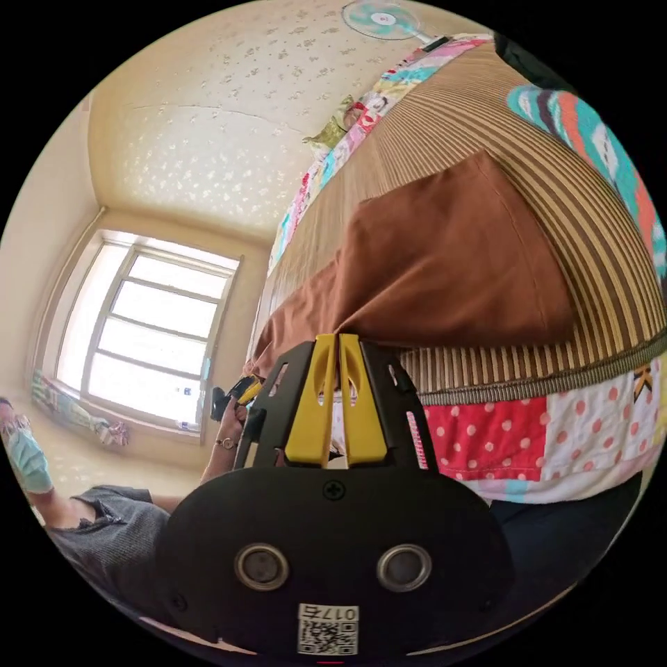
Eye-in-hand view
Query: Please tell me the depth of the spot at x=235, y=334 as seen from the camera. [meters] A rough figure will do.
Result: 1.76 meters
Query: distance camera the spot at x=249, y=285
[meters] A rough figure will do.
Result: 1.90 meters
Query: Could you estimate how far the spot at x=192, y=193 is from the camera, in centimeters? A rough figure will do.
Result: 123 centimeters
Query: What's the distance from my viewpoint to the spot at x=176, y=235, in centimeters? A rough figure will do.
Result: 152 centimeters
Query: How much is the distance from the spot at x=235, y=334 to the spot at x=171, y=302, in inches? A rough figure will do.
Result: 33 inches
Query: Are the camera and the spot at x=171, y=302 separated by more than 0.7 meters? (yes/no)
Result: yes
